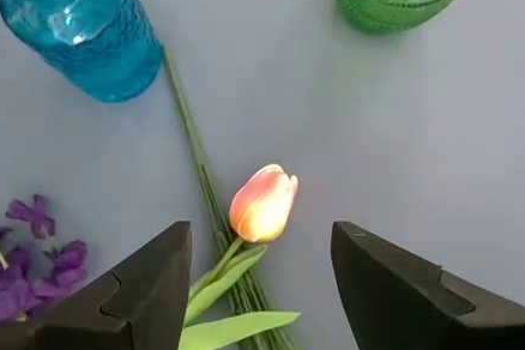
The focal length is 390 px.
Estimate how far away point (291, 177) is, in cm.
24.8
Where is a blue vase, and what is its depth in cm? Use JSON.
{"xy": [72, 11], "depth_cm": 17.3}
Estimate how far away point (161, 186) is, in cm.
25.2
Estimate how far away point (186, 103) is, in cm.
25.8
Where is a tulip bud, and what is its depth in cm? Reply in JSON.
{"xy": [264, 198], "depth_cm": 21.9}
